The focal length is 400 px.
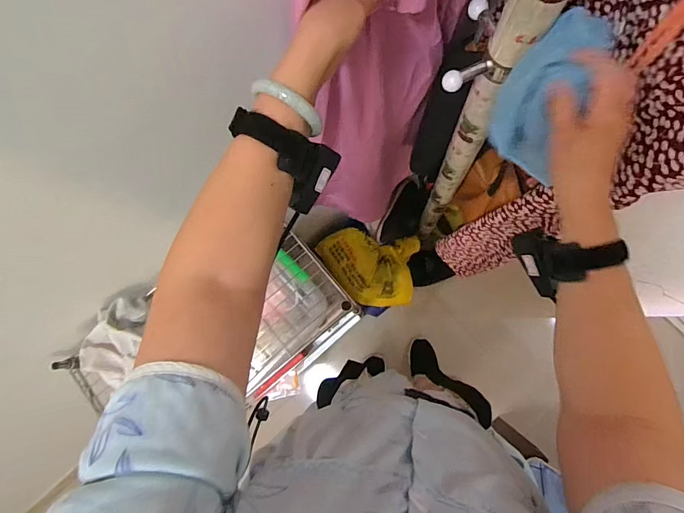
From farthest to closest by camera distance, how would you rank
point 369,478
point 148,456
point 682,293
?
point 682,293, point 369,478, point 148,456

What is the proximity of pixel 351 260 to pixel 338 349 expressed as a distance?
592mm

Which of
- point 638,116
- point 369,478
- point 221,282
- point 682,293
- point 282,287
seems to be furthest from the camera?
point 682,293

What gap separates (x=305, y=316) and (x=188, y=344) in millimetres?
450

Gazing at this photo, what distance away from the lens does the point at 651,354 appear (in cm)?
34.3

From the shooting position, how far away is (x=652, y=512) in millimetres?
256

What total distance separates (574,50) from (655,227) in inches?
28.66

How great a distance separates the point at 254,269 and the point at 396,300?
0.813m

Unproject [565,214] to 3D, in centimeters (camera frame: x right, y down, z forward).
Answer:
(20.5, -3.8, 36.4)

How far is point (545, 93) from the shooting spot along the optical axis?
1.248 ft

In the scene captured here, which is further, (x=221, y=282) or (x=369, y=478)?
(x=221, y=282)

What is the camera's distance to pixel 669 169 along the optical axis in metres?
0.350

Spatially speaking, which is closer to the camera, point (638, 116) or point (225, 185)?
point (225, 185)

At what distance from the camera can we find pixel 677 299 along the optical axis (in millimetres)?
881

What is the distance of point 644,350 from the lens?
344mm

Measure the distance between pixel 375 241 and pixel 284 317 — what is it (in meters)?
0.508

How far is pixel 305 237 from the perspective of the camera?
1105 millimetres

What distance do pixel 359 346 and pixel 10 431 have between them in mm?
1153

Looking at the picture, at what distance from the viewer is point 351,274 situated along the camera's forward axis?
1113 millimetres

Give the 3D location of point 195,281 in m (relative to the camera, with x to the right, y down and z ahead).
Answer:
(-0.108, 0.018, 0.293)

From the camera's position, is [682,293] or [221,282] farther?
[682,293]

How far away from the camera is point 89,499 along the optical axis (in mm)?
199

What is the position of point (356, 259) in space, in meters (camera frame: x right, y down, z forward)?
(0.041, 0.008, 1.112)
